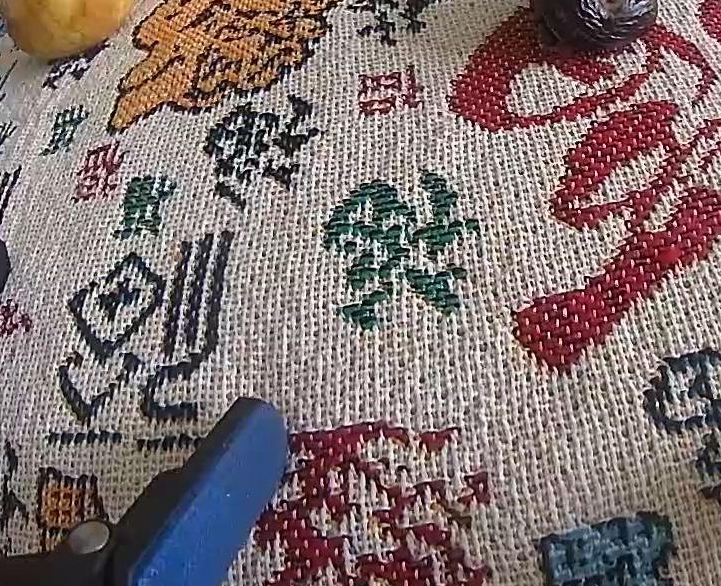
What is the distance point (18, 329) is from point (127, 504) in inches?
2.57

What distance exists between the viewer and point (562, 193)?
132 mm

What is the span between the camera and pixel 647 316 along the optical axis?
112mm

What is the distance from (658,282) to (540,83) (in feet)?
0.219

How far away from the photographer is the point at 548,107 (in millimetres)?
146

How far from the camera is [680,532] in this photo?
0.091m

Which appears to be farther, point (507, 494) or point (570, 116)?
point (570, 116)

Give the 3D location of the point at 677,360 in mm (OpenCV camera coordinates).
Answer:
(59, 14, 106)

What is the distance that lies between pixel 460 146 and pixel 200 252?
7.0 centimetres

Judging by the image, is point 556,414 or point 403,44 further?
point 403,44

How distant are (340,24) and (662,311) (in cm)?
13.5

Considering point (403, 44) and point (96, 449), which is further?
point (403, 44)

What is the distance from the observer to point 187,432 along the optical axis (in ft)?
0.414

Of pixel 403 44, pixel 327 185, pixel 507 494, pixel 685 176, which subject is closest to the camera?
pixel 507 494

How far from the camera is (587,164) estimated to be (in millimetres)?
134

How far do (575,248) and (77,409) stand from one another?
0.399 feet

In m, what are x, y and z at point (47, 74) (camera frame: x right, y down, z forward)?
(-0.137, -0.082, 0.223)

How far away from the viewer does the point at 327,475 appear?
11.4cm

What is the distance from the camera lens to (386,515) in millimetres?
107

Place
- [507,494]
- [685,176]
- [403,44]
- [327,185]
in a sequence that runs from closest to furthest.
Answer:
[507,494] < [685,176] < [327,185] < [403,44]

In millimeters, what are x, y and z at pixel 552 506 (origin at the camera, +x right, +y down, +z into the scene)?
(31, 38, 100)

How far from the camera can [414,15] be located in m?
0.180
